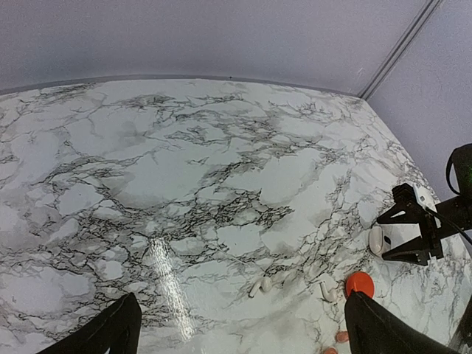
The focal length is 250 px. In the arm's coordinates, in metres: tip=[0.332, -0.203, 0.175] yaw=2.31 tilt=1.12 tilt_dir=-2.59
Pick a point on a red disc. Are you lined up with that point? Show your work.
Red disc: pixel (359, 282)
Going straight down, the gripper lands at: (184, 329)
Gap right in the picture ≈ 0.229 m
Gap up in the picture ≈ 0.058 m
Picture right, in the arm's axes = (cos(yaw), sin(yaw)) = (cos(2.31), sin(2.31)) = (-0.674, 0.739)
Picture up, in the arm's axes = (-sin(yaw), cos(yaw)) = (-0.739, -0.674)
Move = gap right × picture right + gap up × picture up = 0.229 × (-0.674, 0.739) + 0.058 × (-0.739, -0.674) = (-0.197, 0.130) m
New position = tip + move = (0.332, -0.203) + (-0.197, 0.130) = (0.135, -0.073) m
Length of the move = √((-0.197)² + 0.130²) = 0.236 m
Lined up (within 0.02 m)? 0.236 ≥ 0.02, so no
